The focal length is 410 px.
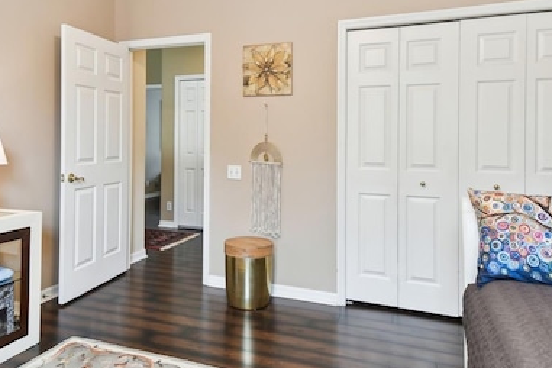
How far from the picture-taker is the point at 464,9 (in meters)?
2.74

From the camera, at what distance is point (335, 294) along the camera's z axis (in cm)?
322

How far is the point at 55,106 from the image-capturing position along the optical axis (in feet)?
10.0

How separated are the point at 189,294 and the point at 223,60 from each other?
6.30ft

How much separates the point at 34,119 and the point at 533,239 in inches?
125

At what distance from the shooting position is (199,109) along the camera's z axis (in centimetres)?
566

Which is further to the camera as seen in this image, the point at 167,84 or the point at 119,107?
the point at 167,84

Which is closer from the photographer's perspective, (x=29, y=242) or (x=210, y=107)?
(x=29, y=242)

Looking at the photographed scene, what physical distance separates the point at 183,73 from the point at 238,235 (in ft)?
10.3

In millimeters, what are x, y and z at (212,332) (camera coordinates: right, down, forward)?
(-416, 923, 2680)

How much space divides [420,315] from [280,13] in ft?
8.09

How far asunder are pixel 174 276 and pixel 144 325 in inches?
39.1

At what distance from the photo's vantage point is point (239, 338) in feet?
8.59

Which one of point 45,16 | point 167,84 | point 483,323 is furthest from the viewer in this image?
point 167,84

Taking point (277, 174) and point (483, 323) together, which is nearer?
point (483, 323)

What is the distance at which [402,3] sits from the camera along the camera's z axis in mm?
2887

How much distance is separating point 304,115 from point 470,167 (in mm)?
1201

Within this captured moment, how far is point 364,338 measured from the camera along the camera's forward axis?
2.70m

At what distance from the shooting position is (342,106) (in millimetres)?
3050

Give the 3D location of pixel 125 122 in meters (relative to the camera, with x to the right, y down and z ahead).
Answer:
(-1.36, -0.56, 3.54)

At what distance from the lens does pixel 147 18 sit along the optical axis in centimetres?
348

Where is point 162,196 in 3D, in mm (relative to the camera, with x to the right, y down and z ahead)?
(-1634, 153, 5789)

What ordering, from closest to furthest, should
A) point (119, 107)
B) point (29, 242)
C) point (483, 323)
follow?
point (483, 323)
point (29, 242)
point (119, 107)
